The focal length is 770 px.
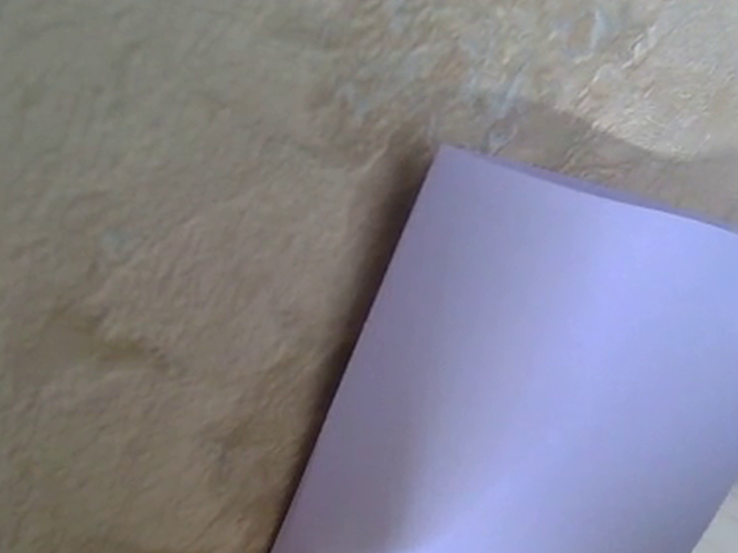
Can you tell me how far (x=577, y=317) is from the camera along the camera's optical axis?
81mm

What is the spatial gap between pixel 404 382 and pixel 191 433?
0.023 metres

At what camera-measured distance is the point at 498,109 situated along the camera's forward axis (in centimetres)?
7.5

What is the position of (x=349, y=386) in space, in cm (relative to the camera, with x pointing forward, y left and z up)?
(7.4, 0.2, -1.1)

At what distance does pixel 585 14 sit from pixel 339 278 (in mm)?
37

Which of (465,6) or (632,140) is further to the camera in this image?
(632,140)

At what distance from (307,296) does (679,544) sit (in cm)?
9.0

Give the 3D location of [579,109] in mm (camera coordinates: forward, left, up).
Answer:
(85, -23, 18)

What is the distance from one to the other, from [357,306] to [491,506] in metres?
0.036

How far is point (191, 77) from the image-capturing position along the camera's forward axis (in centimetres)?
5.0

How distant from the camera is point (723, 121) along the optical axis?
0.114 m

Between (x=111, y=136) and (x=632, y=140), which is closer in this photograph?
(x=111, y=136)

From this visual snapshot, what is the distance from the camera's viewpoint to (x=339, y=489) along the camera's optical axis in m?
0.079

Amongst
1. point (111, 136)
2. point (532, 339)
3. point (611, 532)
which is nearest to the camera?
point (111, 136)

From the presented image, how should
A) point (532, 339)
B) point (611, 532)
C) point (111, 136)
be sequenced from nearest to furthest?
point (111, 136)
point (532, 339)
point (611, 532)

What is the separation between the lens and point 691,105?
0.343 ft

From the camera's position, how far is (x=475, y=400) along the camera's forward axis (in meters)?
0.082

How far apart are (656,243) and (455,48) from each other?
31 mm

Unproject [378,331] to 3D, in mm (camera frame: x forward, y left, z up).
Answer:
(73, -1, -5)

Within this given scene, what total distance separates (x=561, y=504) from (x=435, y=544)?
2.0 cm

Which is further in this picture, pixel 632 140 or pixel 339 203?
pixel 632 140

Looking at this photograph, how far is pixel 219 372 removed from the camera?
63 mm

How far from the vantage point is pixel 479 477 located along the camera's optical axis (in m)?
0.088
